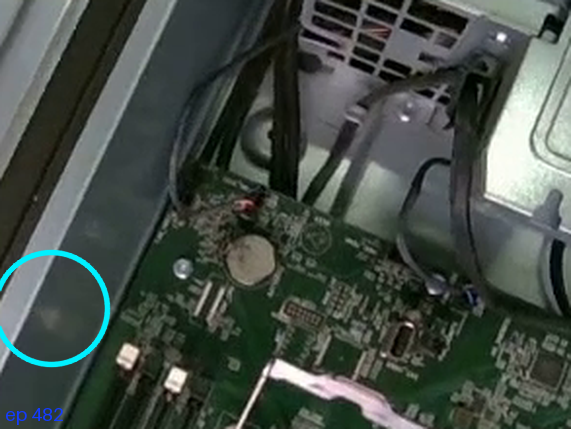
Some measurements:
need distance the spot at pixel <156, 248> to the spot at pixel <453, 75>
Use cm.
12.9cm.
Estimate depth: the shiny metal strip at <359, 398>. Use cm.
30.8cm.
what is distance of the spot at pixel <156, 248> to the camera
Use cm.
30.5cm.
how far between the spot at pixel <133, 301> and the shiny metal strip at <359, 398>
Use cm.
9.7cm.
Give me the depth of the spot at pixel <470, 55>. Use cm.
25.9cm.
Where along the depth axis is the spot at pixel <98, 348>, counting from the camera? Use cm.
30.0cm.
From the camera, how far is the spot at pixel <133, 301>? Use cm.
30.5cm.
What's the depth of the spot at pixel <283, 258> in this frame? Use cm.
31.2cm.
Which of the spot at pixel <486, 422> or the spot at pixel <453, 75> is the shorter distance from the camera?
The spot at pixel <453, 75>.
